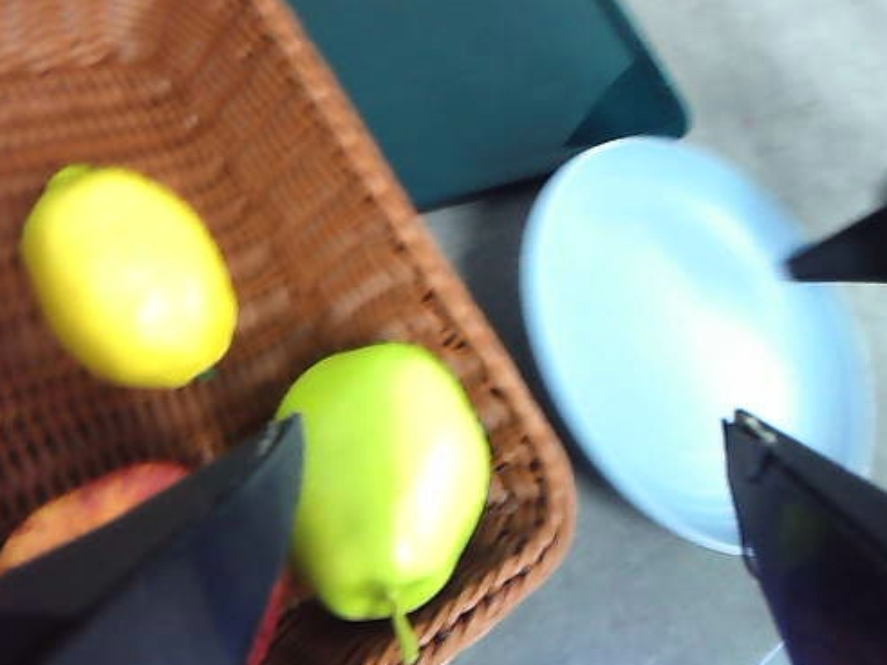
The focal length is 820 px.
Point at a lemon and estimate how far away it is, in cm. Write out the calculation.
Position in the image: (130, 282)
Edge pixels: (73, 166), (183, 386)
Size in the image = √((183 − 73)² + (386 − 166)²) = 246 px
True size ≈ 8.0 cm
Depth = focal length × true size ÷ size in the image = 820 × 8.0 ÷ 246 = 26.7 cm
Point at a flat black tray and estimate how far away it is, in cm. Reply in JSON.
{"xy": [452, 46], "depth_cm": 45.3}
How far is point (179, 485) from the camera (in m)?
0.085
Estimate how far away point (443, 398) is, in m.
0.261
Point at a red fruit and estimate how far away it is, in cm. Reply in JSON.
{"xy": [80, 510], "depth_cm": 21.0}
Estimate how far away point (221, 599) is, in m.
0.080
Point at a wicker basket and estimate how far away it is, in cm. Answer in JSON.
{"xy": [470, 364], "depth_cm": 29.8}
